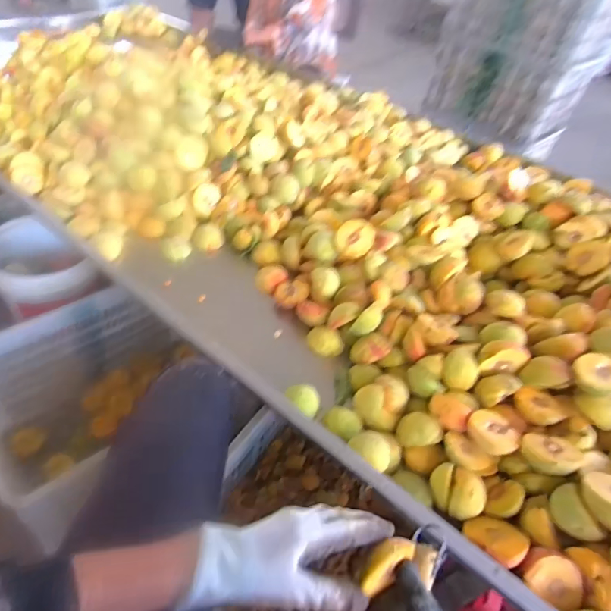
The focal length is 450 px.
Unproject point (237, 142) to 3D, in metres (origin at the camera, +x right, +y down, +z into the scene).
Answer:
(-0.157, -0.364, 0.999)

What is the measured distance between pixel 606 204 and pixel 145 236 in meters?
0.960

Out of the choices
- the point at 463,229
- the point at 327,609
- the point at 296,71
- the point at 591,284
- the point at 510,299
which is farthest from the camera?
the point at 296,71

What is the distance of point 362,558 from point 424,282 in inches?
20.58

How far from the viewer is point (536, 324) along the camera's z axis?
0.734 meters

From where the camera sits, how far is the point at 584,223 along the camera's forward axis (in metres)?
0.950

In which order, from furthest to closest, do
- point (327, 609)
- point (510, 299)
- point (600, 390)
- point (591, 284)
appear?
point (591, 284)
point (510, 299)
point (600, 390)
point (327, 609)

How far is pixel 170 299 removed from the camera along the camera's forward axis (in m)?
0.753

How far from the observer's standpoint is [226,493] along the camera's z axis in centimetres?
77.0

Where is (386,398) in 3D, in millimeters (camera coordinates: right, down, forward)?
(111, 132, 649)

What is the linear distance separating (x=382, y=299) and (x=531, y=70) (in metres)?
1.538

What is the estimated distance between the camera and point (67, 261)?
1171mm

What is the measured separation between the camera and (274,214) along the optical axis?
2.950 feet

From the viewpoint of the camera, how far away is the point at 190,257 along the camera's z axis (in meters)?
0.855

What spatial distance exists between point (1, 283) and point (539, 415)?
42.28 inches

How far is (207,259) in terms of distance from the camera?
0.862 metres

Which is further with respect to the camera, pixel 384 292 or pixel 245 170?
pixel 245 170

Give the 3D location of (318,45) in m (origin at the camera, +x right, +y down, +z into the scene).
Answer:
(0.046, -1.140, 2.005)

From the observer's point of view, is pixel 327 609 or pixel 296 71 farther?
pixel 296 71

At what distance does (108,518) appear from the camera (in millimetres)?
472

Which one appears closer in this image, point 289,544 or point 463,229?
point 289,544

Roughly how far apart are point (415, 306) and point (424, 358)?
4.03 inches

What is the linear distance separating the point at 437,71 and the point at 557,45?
480 millimetres
